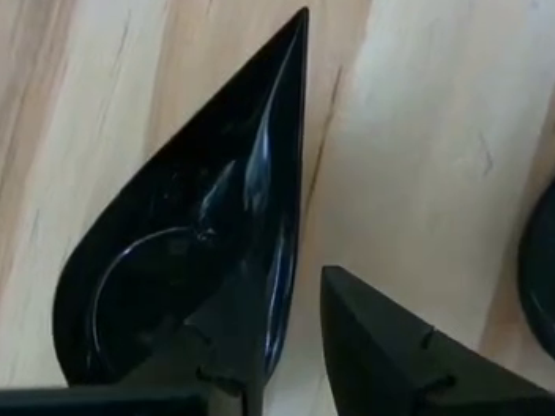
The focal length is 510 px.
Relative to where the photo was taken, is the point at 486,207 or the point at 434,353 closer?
the point at 434,353

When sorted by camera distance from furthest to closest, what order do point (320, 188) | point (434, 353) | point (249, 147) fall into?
point (320, 188) > point (249, 147) > point (434, 353)

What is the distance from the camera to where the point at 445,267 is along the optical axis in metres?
0.138

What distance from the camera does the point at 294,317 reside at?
127 millimetres

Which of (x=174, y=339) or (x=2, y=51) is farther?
(x=2, y=51)

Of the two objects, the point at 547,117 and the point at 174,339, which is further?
the point at 547,117

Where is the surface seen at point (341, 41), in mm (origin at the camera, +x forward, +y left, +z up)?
(130, -16, 42)

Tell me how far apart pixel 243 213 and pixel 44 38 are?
0.068 meters

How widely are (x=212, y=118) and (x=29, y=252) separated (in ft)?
0.197

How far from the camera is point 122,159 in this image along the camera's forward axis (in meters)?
0.127

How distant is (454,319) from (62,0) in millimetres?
131

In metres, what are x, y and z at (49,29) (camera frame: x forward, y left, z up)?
(0.122, 0.057, 0.044)

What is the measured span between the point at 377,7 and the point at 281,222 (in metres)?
0.063

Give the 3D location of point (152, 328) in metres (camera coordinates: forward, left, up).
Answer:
(0.110, 0.027, -0.026)

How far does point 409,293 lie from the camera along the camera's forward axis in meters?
0.138

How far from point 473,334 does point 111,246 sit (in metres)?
0.099

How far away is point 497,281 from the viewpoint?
0.141 m

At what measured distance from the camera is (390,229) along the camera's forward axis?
0.445 ft

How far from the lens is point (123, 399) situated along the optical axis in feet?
0.116

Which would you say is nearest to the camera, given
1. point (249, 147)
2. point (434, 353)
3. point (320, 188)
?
point (434, 353)

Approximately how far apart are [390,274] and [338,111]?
45 millimetres

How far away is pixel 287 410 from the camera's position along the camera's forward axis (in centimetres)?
13.2

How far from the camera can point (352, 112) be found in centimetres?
13.2
